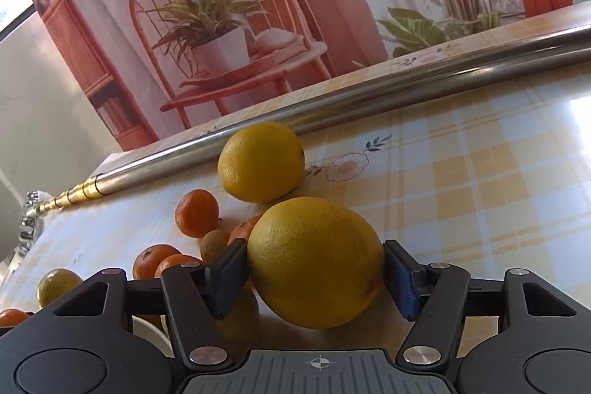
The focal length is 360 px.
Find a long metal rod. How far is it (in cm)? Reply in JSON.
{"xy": [515, 60], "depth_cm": 22.8}
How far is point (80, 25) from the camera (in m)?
0.755
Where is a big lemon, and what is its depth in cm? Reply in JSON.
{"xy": [314, 257], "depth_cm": 11.3}
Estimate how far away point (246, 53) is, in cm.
73.3
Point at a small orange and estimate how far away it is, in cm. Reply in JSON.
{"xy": [196, 214], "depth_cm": 24.0}
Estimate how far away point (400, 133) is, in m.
0.251
